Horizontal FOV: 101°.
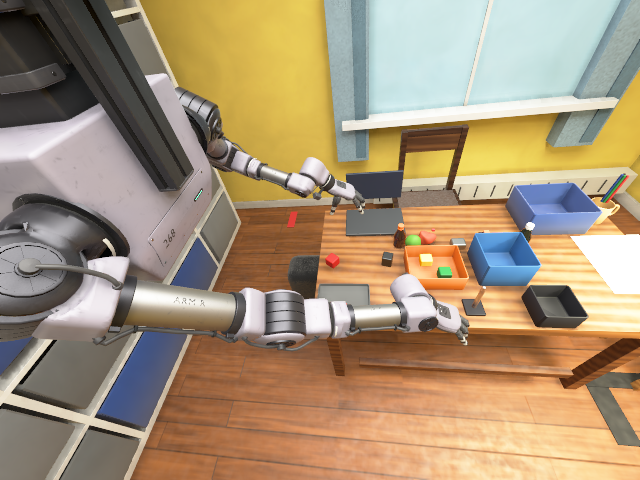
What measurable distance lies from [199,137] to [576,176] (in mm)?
2877

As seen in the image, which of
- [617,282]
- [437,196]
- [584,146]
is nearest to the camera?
[617,282]

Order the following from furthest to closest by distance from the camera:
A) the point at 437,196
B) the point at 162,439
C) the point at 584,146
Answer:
the point at 584,146, the point at 437,196, the point at 162,439

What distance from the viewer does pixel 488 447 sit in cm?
130.2

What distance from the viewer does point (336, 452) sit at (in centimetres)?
136.4

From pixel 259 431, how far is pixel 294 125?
215.1 centimetres

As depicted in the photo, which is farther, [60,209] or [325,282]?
[325,282]

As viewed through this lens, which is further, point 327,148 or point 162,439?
point 327,148

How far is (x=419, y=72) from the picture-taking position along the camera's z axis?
182.3cm

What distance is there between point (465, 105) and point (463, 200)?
0.924 meters

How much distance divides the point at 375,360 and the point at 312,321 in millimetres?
1060

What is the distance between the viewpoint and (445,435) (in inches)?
53.34

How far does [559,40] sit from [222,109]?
7.682 ft

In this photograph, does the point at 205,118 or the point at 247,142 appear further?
the point at 247,142

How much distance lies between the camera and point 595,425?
1.308 metres

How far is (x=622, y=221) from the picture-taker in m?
2.145

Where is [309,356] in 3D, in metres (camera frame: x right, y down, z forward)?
(-0.068, 0.755, 1.719)

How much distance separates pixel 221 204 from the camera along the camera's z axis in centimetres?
233.4

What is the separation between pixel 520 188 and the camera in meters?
1.294

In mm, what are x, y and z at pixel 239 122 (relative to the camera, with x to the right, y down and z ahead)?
(-679, -991, 2236)

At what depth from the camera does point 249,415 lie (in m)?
1.530

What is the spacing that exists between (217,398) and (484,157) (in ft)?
8.868

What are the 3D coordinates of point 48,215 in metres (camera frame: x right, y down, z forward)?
(-0.298, -0.027, 0.291)
